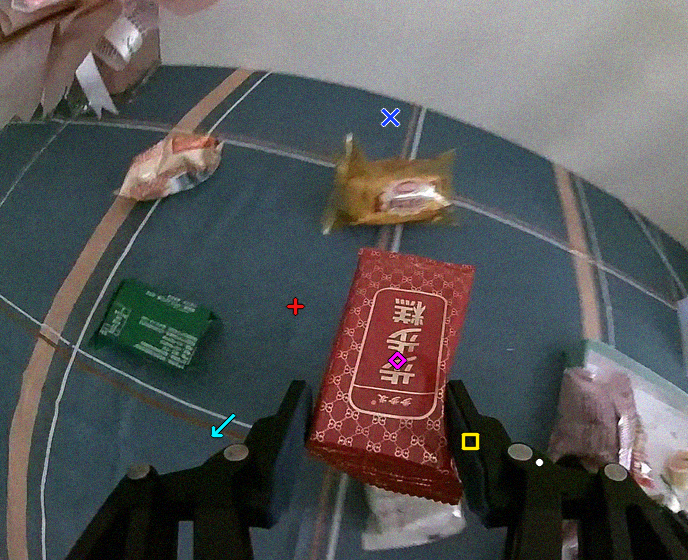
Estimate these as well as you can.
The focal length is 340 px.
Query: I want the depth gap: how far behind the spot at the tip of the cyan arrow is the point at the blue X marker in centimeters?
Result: approx. 17.9 cm
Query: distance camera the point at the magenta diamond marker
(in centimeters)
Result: approx. 11.2 cm
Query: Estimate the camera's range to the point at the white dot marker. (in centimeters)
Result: approx. 6.2 cm
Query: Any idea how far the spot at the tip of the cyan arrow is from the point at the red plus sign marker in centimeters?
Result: approx. 9.9 cm
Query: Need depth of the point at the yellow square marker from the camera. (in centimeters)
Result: approx. 7.7 cm
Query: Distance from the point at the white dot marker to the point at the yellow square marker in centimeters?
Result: approx. 2.0 cm
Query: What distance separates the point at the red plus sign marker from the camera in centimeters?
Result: approx. 22.4 cm
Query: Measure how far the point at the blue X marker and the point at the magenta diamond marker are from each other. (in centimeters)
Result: approx. 32.5 cm
